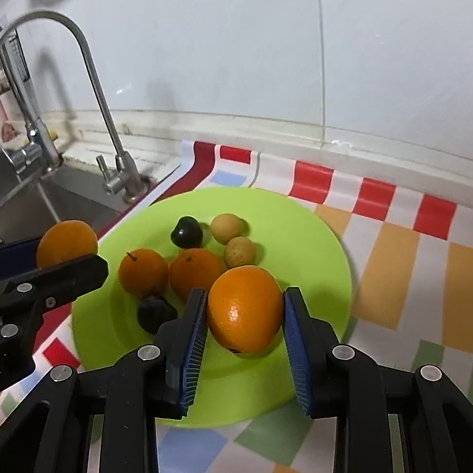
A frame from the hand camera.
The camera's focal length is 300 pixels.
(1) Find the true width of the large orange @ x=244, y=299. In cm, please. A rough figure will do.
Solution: That'd be about 3cm.
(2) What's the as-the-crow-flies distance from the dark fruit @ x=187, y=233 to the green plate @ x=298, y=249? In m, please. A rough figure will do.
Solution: Straight line: 0.09m.
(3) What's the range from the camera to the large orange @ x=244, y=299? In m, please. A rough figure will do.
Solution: The camera is 0.10m from the large orange @ x=244, y=299.
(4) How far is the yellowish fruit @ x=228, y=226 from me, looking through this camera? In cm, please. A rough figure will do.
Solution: The depth is 25cm.
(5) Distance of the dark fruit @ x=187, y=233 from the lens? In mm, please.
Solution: Maybe 248mm.
